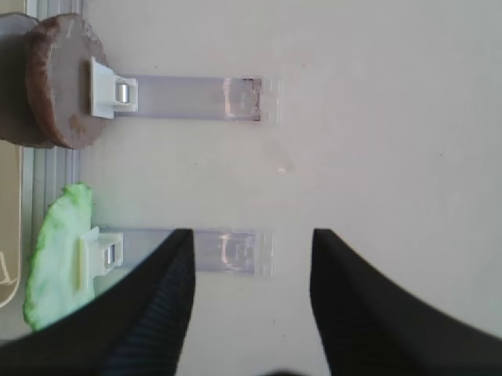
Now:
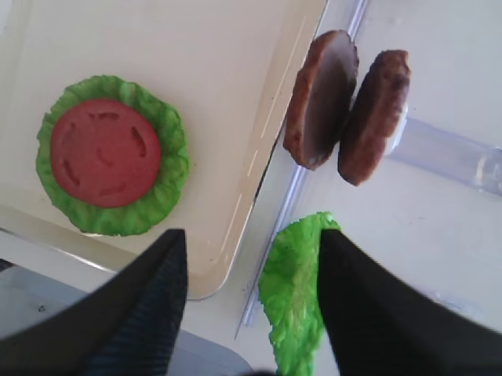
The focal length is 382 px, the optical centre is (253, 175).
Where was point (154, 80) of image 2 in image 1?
out of view
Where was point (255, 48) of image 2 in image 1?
out of view
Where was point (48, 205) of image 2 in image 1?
out of view
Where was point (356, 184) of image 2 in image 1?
[64, 146]
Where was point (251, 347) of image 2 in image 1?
hidden
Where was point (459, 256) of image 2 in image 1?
[242, 189]
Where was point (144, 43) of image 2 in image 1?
out of view
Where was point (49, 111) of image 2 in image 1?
out of view
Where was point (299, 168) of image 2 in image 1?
[70, 152]
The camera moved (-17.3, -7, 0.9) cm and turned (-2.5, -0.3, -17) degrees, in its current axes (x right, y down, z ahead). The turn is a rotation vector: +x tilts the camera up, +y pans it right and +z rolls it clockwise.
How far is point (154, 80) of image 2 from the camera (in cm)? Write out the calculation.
Same point in image 1: out of view, so can't triangulate
Estimated depth ≈ 31.0 cm
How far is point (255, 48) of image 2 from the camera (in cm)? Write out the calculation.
Same point in image 1: out of view, so can't triangulate
Estimated depth ≈ 30.4 cm
